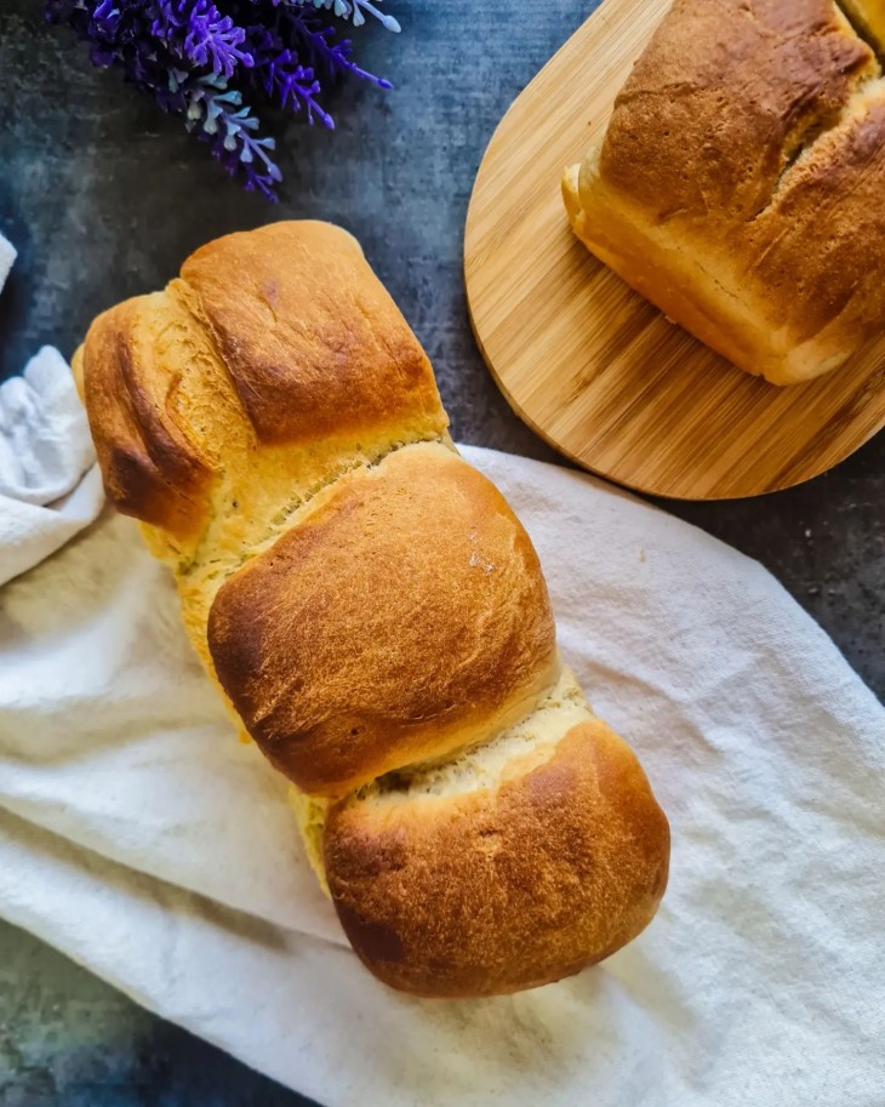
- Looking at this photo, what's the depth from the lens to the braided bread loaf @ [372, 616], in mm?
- 431 mm
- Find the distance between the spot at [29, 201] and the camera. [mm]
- 532 mm
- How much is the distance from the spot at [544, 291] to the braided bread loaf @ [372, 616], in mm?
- 141 mm
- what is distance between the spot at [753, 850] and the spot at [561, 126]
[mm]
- 250 mm
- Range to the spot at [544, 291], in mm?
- 507 mm
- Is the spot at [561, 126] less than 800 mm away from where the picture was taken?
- yep
